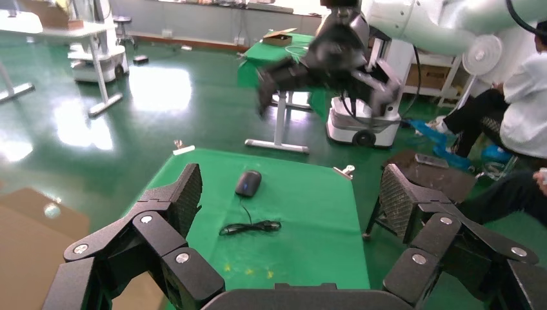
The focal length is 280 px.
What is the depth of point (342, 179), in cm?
73.3
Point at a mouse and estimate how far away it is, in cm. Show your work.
Location: (248, 183)
Opposite edges: (238, 179), (258, 187)
Span in the image = √((258 - 238)² + (187 - 179)²) = 22 px
Real span ≈ 5.1 cm
Depth = focal length × real span / span in the image = 280 × 5.1 / 22 = 64.9 cm
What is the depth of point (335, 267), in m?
0.532
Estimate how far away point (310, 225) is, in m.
0.610
